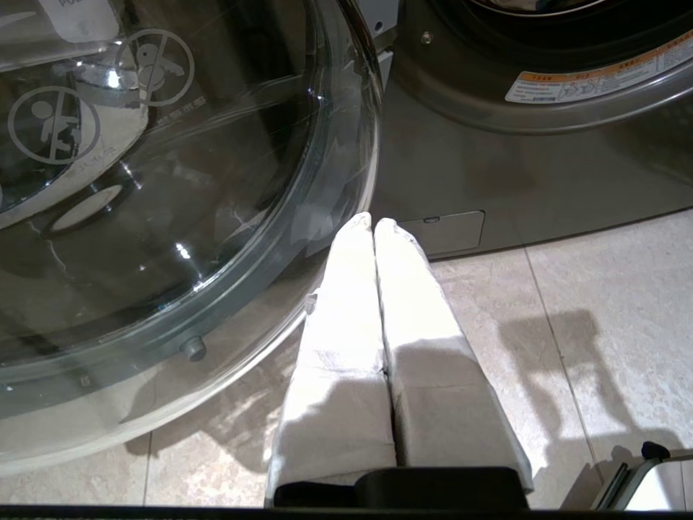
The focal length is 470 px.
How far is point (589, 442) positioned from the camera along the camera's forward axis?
66.5cm

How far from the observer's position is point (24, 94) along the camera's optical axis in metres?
0.280

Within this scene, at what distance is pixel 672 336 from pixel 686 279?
0.344ft

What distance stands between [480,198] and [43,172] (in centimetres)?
54.7

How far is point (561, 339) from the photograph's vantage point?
0.740 meters

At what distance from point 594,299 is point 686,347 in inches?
5.38

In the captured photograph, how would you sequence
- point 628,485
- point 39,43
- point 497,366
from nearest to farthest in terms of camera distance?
point 39,43, point 628,485, point 497,366

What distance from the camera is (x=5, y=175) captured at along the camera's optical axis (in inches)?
11.61

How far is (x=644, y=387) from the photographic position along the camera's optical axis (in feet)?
2.266

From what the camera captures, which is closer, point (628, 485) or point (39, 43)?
point (39, 43)

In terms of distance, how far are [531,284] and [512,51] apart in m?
0.396

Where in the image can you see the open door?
(119, 180)

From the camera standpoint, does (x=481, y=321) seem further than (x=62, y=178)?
Yes

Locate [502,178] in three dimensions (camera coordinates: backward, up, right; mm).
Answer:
(-651, 111, 209)

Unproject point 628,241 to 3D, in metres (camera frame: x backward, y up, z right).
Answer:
(-0.807, 0.031, 0.470)

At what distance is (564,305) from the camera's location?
768mm

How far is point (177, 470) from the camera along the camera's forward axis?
71.2 cm

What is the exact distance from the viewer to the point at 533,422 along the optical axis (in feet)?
2.254
